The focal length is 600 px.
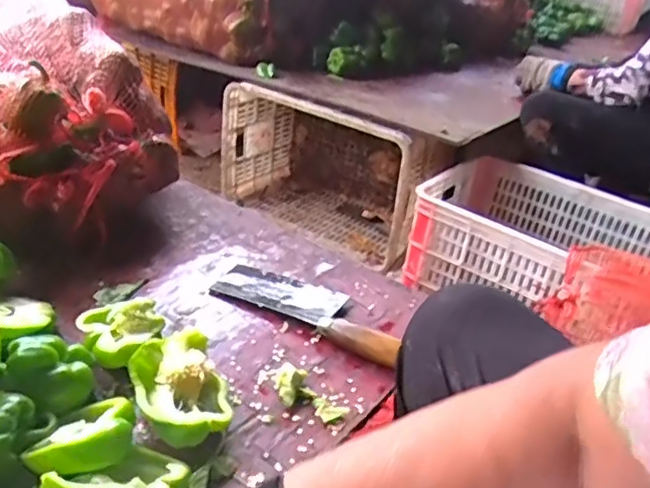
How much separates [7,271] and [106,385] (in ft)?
0.540

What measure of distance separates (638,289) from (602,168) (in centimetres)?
54.8

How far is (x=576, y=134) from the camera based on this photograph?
138.9 cm

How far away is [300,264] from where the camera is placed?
30.48 inches

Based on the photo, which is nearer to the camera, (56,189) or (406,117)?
(56,189)

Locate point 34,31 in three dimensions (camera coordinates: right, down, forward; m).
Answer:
(-0.389, -0.285, 0.801)

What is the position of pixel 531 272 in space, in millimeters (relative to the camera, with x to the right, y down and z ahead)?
(376, 52, 1088)

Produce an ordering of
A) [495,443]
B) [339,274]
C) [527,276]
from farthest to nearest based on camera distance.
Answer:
[527,276]
[339,274]
[495,443]

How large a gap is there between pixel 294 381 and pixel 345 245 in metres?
0.905

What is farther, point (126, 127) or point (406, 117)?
point (406, 117)

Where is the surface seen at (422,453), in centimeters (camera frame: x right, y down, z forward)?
(4.9, 10.5, 29.9)

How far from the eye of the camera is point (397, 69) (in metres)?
1.727

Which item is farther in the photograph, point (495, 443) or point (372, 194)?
point (372, 194)

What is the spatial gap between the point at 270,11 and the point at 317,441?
1.267 metres

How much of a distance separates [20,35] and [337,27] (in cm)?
95.8

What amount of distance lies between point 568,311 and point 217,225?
60.7 cm

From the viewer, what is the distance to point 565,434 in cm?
28.3

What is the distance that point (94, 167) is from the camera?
2.307 feet

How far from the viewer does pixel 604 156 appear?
4.616 ft

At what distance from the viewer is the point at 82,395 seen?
0.507 meters

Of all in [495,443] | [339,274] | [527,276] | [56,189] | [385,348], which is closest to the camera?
[495,443]

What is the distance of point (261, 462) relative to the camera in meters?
0.501

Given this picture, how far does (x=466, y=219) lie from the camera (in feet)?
3.664
